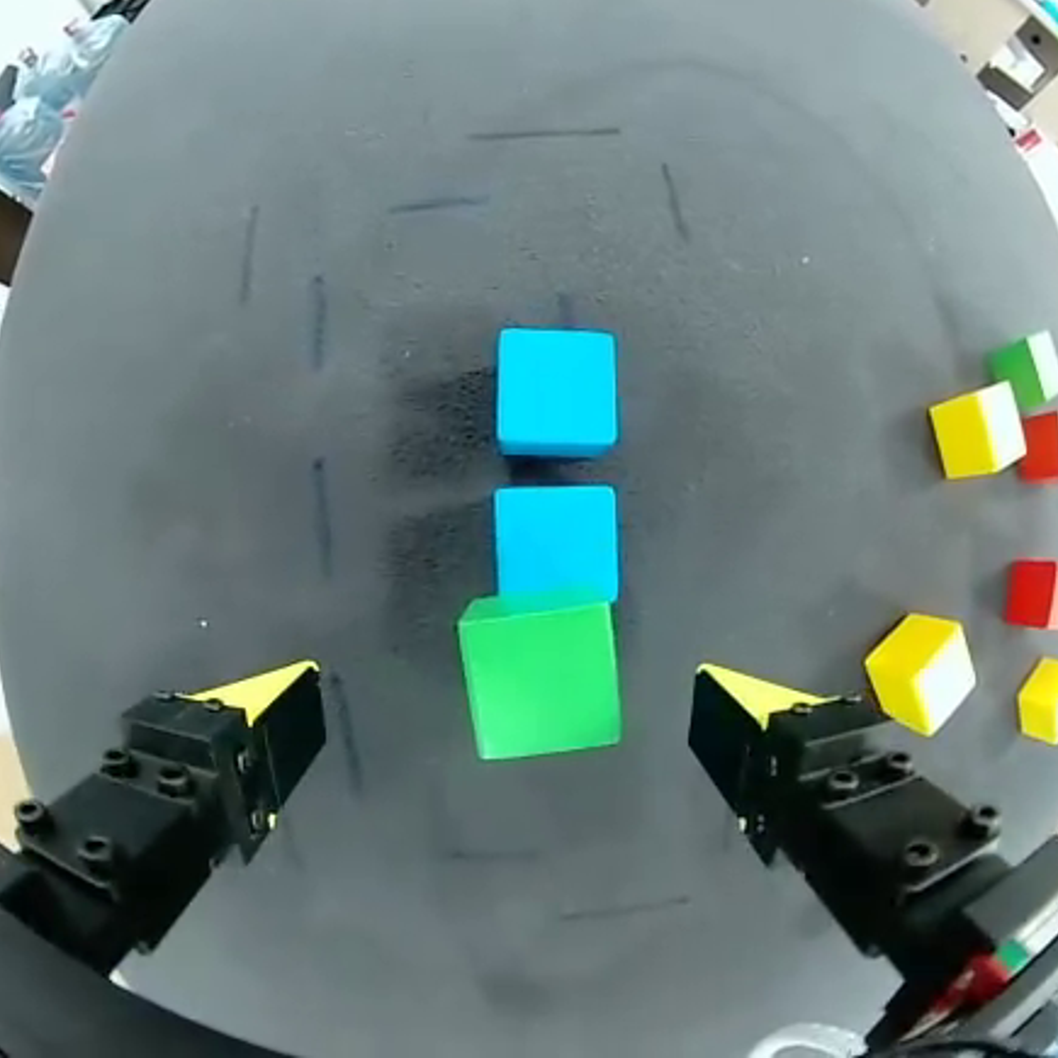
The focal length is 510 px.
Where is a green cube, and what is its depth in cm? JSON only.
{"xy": [538, 650], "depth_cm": 9.6}
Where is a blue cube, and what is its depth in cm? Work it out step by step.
Pixel: (555, 370)
Edge pixels: (556, 329), (556, 456)
Apparent span = 456 − 329 = 127 px
Actual span ≈ 3.3 cm
Distance from the camera = focal length × actual span / apparent span = 510 × 3.3 / 127 = 13.3 cm
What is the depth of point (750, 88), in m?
0.169
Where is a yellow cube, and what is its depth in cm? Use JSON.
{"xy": [923, 667], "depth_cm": 11.9}
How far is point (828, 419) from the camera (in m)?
0.155
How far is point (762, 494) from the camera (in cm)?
15.4
